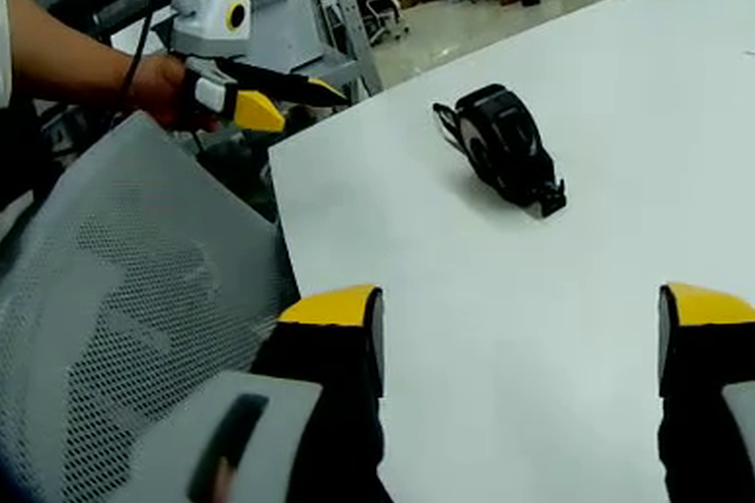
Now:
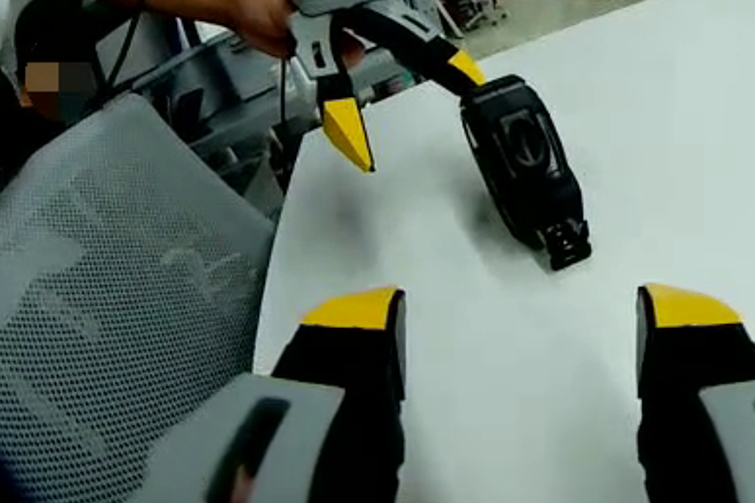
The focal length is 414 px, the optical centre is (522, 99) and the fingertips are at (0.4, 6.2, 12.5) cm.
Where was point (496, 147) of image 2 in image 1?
[497, 134]
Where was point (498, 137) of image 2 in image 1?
[497, 127]
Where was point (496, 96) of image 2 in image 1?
[491, 99]
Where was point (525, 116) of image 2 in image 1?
[515, 111]
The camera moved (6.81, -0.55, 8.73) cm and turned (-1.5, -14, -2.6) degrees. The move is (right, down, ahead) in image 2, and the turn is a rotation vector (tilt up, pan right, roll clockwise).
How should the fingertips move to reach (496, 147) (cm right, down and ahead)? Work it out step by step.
In image 1: (497, 134)
Lens distortion: small
With the camera's turn undone = (497, 134) rotated by (1.5, 14, 2.6) degrees = (598, 125)
Parallax in x = 598 - 496 = 102 px
Pixels from centre = 598 - 522 = 76 px
Depth = (focal length * move right - pixels from centre * move ahead) / parallax = (414 * 6.81 - 76 * 8.73) / 102 = (2819.34 - 663.48) / 102 = 2155.86 / 102 = 21.1 cm
Right of the camera = (x - centre x) * depth / focal length = (496 - 522) * 21.1 / 414 = -1.3 cm
Down from the camera = (y - centre y) * depth / focal length = (147 - 99) * 21.1 / 414 = 2.4 cm
From the fingertips = (right, down, depth) - fingertips = (-1.3, 2.4, 21.1) - (0.4, 6.2, 12.5) = (-1.7, -3.8, 8.6) cm
Between the fingers? no
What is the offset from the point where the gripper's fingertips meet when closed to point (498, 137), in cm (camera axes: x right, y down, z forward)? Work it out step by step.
In image 1: (497, 127)
Lens distortion: small
With the camera's turn undone = (497, 127) rotated by (1.5, 14, 2.6) degrees = (598, 118)
Parallax in x = 598 - 498 = 100 px
Pixels from centre = 598 - 522 = 76 px
Depth = (focal length * move right - pixels from centre * move ahead) / parallax = (414 * 6.81 - 76 * 8.73) / 100 = (2819.34 - 663.48) / 100 = 2155.86 / 100 = 21.6 cm
Right of the camera = (x - centre x) * depth / focal length = (498 - 522) * 21.6 / 414 = -1.3 cm
Down from the camera = (y - centre y) * depth / focal length = (137 - 99) * 21.6 / 414 = 2.0 cm
From the fingertips = (right, down, depth) - fingertips = (-1.3, 2.0, 21.6) - (0.4, 6.2, 12.5) = (-1.7, -4.2, 9.1) cm
Between the fingers? no
